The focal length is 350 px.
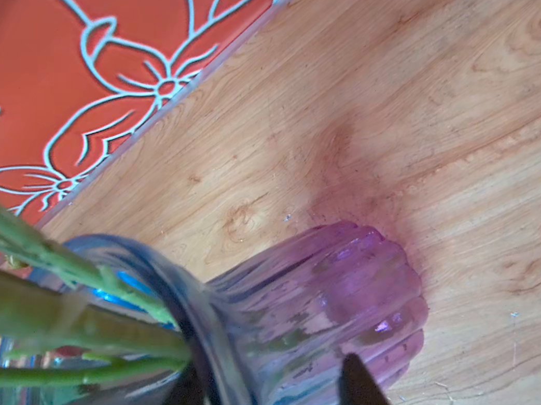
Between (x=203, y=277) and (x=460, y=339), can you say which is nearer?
(x=460, y=339)

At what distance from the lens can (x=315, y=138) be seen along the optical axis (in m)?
0.303

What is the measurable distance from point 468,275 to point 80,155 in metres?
0.465

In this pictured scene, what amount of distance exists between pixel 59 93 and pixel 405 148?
1.140 ft

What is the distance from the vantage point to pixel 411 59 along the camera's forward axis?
0.261 metres

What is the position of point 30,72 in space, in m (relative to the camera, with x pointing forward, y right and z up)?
(0.328, -0.229, 0.117)

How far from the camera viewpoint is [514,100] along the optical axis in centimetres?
22.6

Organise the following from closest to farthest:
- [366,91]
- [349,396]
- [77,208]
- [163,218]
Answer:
1. [349,396]
2. [366,91]
3. [163,218]
4. [77,208]

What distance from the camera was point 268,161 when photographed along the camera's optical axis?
329mm

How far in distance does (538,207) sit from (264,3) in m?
0.291

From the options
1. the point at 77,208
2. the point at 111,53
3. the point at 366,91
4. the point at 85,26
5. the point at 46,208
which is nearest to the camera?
the point at 366,91

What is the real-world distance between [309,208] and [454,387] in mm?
156

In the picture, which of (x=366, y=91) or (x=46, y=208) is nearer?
(x=366, y=91)

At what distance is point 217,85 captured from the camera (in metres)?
0.367

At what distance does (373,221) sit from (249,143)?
0.139 metres

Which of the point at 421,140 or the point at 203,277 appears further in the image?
the point at 203,277

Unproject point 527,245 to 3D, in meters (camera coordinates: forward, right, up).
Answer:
(0.222, 0.163, -0.025)

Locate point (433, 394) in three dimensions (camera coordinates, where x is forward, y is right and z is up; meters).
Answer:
(0.249, 0.113, -0.123)

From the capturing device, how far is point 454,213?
0.244 metres

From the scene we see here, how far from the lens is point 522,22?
224 millimetres

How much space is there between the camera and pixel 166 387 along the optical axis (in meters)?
0.118

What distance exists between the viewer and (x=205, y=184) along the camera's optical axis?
0.370m

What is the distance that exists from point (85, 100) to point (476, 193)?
1.279 feet
